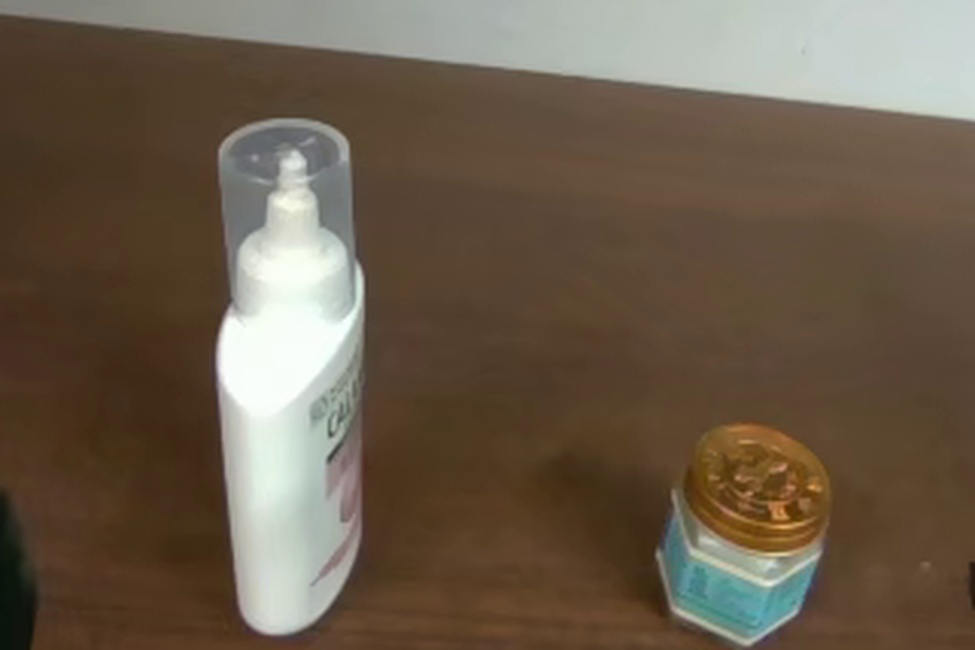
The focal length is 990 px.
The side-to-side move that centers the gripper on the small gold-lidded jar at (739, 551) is 2.3 in to the right.
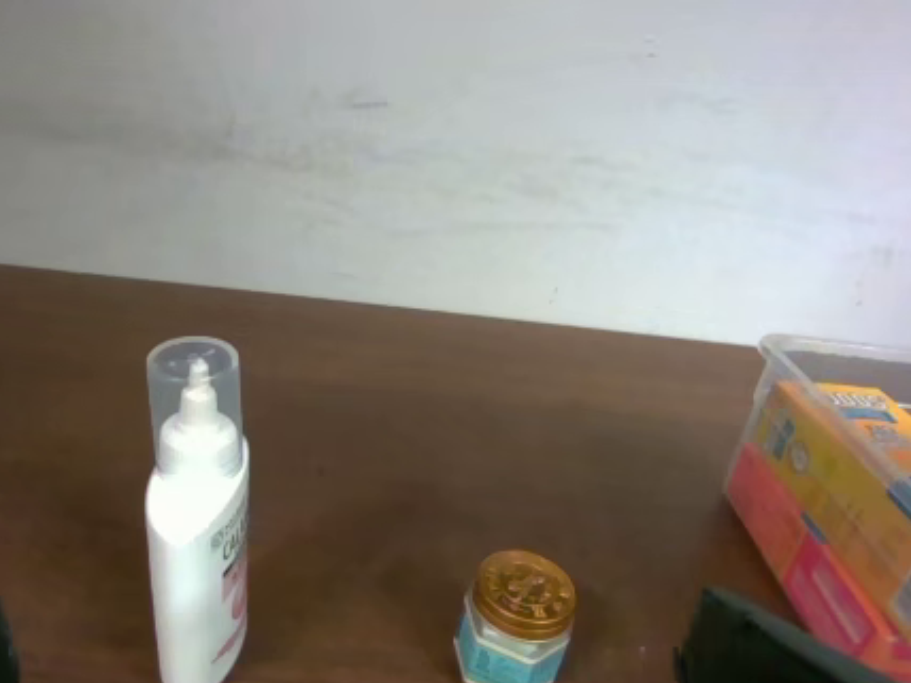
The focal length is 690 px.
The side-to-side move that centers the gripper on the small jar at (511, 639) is 2.4 in to the right.
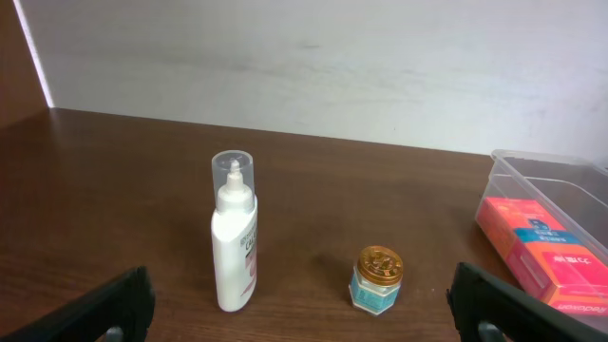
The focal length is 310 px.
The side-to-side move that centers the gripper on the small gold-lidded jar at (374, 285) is 2.3 in to the right.
